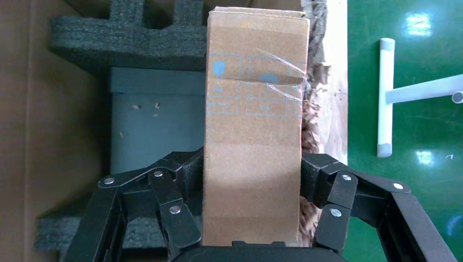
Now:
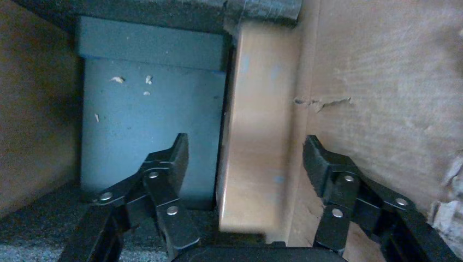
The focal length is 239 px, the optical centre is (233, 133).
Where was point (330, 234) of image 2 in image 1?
on the gripper
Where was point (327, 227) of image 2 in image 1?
on the gripper
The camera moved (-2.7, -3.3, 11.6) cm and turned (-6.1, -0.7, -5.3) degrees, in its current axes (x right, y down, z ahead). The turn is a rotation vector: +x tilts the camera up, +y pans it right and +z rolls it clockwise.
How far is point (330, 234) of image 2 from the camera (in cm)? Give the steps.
In image 1: it moves with the camera, so can't triangulate
Estimated depth ≈ 7.9 cm
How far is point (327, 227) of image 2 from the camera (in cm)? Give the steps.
In image 1: it moves with the camera, so can't triangulate
Estimated depth ≈ 8.2 cm
